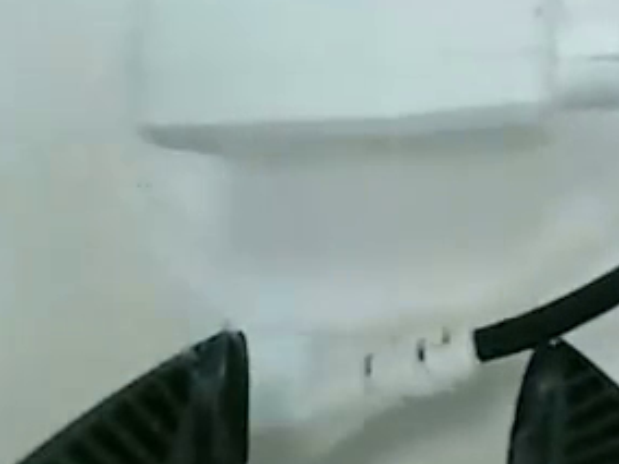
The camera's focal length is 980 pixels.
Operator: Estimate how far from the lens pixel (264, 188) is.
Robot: Around 14.8 cm.
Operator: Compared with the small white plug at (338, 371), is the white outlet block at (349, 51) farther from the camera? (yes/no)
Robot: No.
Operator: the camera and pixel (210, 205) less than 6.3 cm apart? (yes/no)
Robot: No.
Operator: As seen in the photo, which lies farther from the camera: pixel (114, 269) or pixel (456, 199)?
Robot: Pixel (114, 269).
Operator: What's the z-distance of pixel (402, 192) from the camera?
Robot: Around 13.9 cm.
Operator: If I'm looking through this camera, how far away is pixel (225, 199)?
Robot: Around 15.1 cm.
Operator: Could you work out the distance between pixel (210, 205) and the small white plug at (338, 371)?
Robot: Around 3.5 cm.
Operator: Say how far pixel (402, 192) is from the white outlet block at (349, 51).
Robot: Around 3.3 cm.
